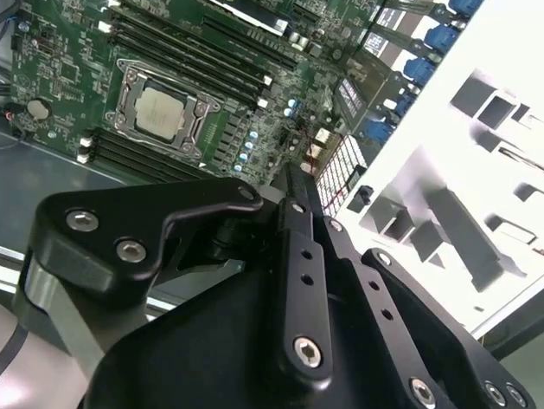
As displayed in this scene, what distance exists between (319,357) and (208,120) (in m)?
0.308

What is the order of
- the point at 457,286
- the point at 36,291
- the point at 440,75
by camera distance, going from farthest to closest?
the point at 457,286 → the point at 440,75 → the point at 36,291

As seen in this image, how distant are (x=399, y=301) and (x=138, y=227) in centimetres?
8.2

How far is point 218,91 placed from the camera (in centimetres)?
32.6

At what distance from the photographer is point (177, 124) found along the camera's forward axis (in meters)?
0.338

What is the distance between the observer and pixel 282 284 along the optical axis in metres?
0.080

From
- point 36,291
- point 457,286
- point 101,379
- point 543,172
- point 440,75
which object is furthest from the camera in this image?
point 457,286

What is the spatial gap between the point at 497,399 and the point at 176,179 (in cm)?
34.8

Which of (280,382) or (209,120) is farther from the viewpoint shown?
(209,120)

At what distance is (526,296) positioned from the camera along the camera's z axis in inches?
19.07

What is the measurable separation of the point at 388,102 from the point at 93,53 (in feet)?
0.877

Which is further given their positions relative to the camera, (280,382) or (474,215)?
(474,215)

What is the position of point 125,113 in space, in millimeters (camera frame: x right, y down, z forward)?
(-145, -90, 337)

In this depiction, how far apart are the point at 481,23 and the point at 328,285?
14.3 centimetres

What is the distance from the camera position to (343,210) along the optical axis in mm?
216

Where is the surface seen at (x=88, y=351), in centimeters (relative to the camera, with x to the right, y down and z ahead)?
(-3.5, 2.8, 6.6)

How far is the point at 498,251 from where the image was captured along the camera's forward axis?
11.79 inches

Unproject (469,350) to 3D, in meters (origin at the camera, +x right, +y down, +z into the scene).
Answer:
(0.052, 0.039, 0.090)

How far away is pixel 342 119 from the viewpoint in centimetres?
31.5

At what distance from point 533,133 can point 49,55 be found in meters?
0.481

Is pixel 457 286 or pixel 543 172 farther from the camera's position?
pixel 457 286

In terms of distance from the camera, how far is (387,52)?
306 millimetres

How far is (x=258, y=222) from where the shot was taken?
0.380 ft
